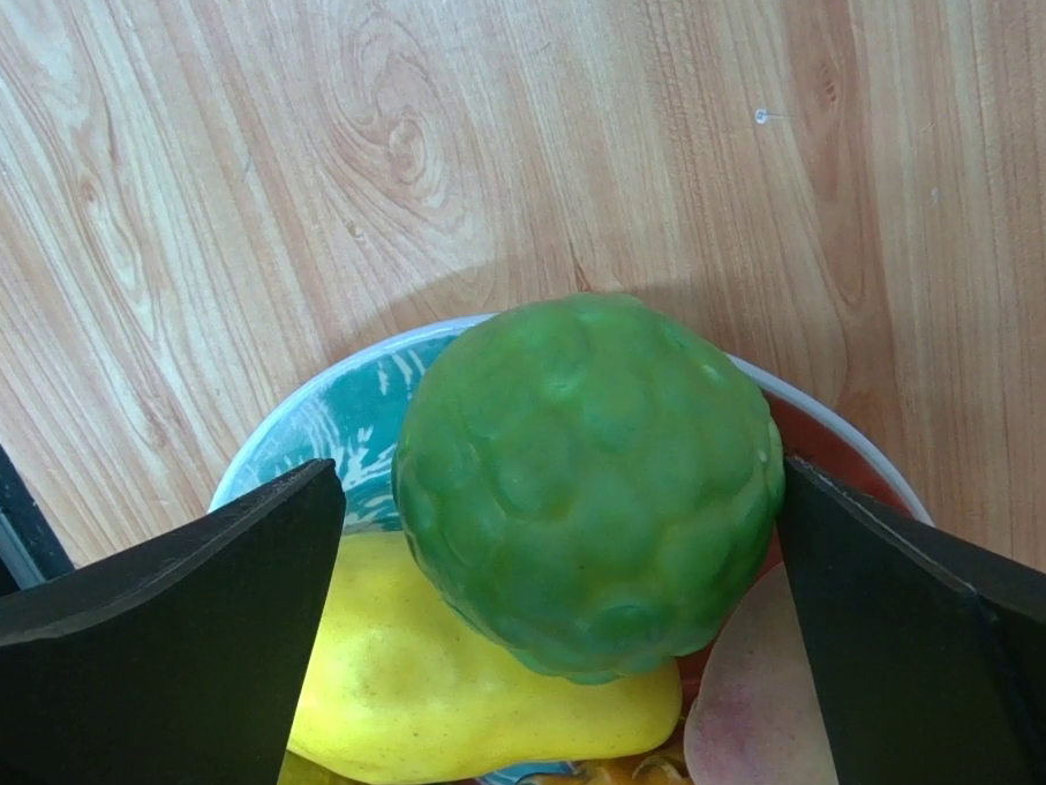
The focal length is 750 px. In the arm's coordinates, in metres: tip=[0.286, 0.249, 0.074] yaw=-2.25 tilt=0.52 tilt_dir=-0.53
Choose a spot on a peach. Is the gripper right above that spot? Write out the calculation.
Peach: pixel (757, 725)
Where the gripper would land: (554, 478)
Offset right in the picture ≈ 0.038 m
Offset up in the picture ≈ -0.033 m
Picture right, in the arm's axes = (cos(yaw), sin(yaw)) = (cos(-2.25), sin(-2.25)) = (-0.628, -0.778)
Picture up, in the arm's axes = (-sin(yaw), cos(yaw)) = (0.778, -0.628)
Move = offset right · picture right + offset up · picture up = 0.038 · (-0.628, -0.778) + (-0.033) · (0.778, -0.628) = (-0.050, -0.009) m
Goal = tip + move = (0.286, 0.249) + (-0.050, -0.009) = (0.236, 0.240) m
Distance to move = √((-0.050)² + (-0.009)²) = 0.051 m
Lined up (within 0.02 m)? 0.051 ≥ 0.02, so no
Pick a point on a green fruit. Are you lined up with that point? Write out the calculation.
Green fruit: pixel (588, 481)
Where the gripper would land: (554, 478)
Offset right in the picture ≈ 0.009 m
Offset up in the picture ≈ 0.015 m
Picture right, in the arm's axes = (cos(yaw), sin(yaw)) = (cos(-2.25), sin(-2.25)) = (-0.628, -0.778)
Picture up, in the arm's axes = (-sin(yaw), cos(yaw)) = (0.778, -0.628)
Move = offset right · picture right + offset up · picture up = 0.009 · (-0.628, -0.778) + 0.015 · (0.778, -0.628) = (0.006, -0.016) m
Goal = tip + move = (0.286, 0.249) + (0.006, -0.016) = (0.292, 0.233) m
Distance to move = √(0.006² + (-0.016)²) = 0.017 m
Lined up (within 0.02 m)? 0.017 < 0.02, so yes
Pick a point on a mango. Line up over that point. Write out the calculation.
Mango: pixel (454, 698)
Where the gripper would land: (554, 478)
Offset right in the picture ≈ -0.023 m
Offset up in the picture ≈ -0.053 m
Picture right, in the arm's axes = (cos(yaw), sin(yaw)) = (cos(-2.25), sin(-2.25)) = (-0.628, -0.778)
Picture up, in the arm's axes = (-sin(yaw), cos(yaw)) = (0.778, -0.628)
Move = offset right · picture right + offset up · picture up = -0.023 · (-0.628, -0.778) + (-0.053) · (0.778, -0.628) = (-0.027, 0.051) m
Goal = tip + move = (0.286, 0.249) + (-0.027, 0.051) = (0.259, 0.300) m
Distance to move = √((-0.027)² + 0.051²) = 0.058 m
Lined up before moving (within 0.02 m)? 0.058 ≥ 0.02, so no
